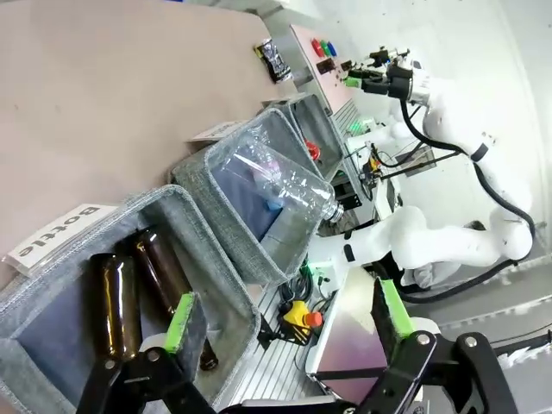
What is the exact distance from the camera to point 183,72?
0.527 meters

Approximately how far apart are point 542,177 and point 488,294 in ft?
4.606

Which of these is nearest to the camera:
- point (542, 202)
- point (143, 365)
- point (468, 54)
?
point (143, 365)

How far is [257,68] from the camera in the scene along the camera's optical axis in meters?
0.800

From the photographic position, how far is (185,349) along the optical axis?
10.7cm

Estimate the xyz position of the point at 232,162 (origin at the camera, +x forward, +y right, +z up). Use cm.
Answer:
(57.1, -8.2, 9.0)

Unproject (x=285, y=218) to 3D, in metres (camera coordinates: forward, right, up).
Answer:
(0.644, 0.019, -0.015)

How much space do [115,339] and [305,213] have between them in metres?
0.408

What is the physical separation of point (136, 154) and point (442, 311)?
10.675ft

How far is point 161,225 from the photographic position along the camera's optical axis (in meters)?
0.376

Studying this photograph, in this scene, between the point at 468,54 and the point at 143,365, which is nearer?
the point at 143,365

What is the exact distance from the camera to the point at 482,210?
2.912 metres

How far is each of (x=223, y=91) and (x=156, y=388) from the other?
0.630m

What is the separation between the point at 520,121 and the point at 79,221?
3466 millimetres

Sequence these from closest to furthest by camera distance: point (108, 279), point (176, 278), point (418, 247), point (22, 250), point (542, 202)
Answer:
point (22, 250) → point (108, 279) → point (176, 278) → point (418, 247) → point (542, 202)

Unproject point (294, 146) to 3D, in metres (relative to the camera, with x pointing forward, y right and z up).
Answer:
(0.639, 0.037, 0.135)

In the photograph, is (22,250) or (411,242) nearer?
(22,250)

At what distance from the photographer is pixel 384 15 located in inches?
98.38

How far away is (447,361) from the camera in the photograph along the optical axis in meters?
0.085

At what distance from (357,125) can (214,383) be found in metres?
2.083

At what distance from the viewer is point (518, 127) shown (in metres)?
2.386

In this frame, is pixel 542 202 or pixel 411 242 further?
pixel 542 202

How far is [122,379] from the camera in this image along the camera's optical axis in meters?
0.084
